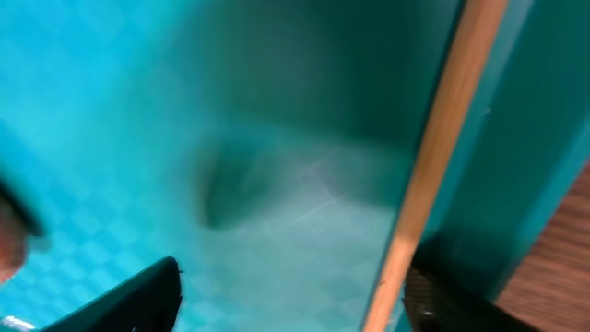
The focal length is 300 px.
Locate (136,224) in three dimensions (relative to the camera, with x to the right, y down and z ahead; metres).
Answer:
(-0.062, 0.024, 0.119)

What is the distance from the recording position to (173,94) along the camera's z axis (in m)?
0.09

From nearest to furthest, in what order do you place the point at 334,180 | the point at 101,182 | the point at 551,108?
the point at 551,108
the point at 334,180
the point at 101,182

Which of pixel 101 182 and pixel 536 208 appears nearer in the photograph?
pixel 536 208

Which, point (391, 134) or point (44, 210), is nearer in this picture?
point (391, 134)

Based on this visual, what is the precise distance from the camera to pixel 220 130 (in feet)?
0.30

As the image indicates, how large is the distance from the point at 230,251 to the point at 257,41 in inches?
2.95

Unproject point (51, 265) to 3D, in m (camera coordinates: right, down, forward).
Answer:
(-0.120, 0.050, 0.147)

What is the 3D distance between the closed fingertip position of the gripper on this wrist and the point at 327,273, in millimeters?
17

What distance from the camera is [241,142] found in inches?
3.58

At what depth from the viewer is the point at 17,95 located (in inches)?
4.06

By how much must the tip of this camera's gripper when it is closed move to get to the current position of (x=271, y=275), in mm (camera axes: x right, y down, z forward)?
(-8, 7, 19)

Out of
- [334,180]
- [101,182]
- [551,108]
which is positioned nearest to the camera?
[551,108]

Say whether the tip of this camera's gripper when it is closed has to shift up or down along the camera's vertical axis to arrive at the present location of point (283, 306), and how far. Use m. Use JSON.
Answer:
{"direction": "down", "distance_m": 0.022}

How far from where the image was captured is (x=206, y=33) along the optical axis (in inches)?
3.10

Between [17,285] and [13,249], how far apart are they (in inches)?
2.68

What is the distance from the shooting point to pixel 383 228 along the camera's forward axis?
0.09 m

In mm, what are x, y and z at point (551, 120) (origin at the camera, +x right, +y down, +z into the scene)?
(53, -9, 61)

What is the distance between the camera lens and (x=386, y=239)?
0.09 meters

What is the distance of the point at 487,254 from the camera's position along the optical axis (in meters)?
0.08

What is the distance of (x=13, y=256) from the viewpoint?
121mm

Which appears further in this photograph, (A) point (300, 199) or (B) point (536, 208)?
(A) point (300, 199)

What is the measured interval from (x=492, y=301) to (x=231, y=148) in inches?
3.36

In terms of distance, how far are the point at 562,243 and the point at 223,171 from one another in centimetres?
10.1

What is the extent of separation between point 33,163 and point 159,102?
6.8cm

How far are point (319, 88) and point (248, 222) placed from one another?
0.173 ft

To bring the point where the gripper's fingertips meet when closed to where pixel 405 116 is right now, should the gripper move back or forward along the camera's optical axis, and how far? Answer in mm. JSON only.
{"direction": "back", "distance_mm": 18}
